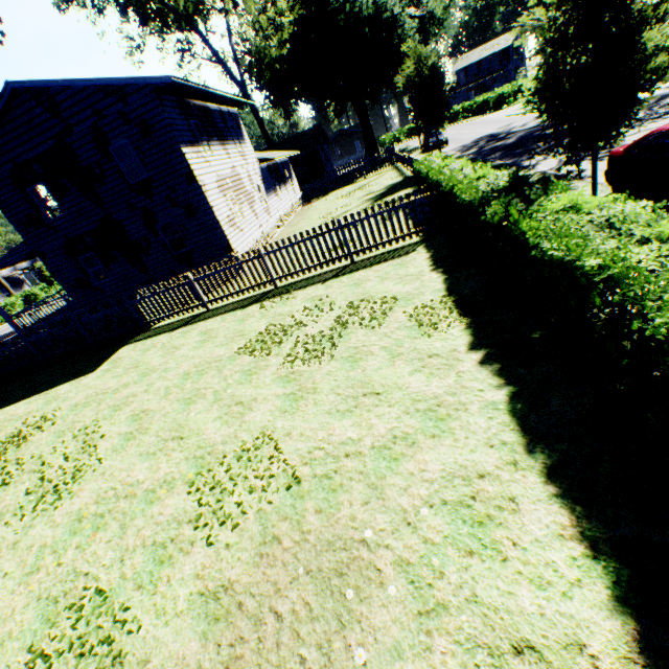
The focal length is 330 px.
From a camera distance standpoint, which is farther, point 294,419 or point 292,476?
point 294,419

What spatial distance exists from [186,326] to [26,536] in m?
8.07

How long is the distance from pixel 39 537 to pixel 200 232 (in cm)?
1363

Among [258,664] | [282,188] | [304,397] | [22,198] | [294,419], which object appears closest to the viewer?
[258,664]

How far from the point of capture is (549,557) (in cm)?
299

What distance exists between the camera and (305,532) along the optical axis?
4012 mm

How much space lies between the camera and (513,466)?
149 inches

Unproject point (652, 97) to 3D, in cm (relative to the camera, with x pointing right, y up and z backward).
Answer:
(680, 506, -715)

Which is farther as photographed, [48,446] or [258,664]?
[48,446]

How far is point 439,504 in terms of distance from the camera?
373cm

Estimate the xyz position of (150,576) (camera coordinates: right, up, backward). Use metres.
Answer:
(-2.35, -3.08, -4.26)

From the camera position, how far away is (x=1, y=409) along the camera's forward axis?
40.6 ft

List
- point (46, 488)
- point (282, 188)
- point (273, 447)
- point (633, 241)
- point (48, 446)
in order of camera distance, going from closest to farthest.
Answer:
point (633, 241) < point (273, 447) < point (46, 488) < point (48, 446) < point (282, 188)

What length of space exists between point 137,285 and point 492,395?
18801mm

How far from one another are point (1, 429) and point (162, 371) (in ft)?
19.2

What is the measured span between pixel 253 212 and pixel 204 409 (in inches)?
629

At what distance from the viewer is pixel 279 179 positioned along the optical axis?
1091 inches

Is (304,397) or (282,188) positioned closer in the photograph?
(304,397)

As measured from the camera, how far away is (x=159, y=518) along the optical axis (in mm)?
5031

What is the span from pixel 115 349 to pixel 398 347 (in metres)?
12.5

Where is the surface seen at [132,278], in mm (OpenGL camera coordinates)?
(-10771, 2978, -17812)

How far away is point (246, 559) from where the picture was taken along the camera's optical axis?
3990 mm

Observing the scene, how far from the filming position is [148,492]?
5605mm
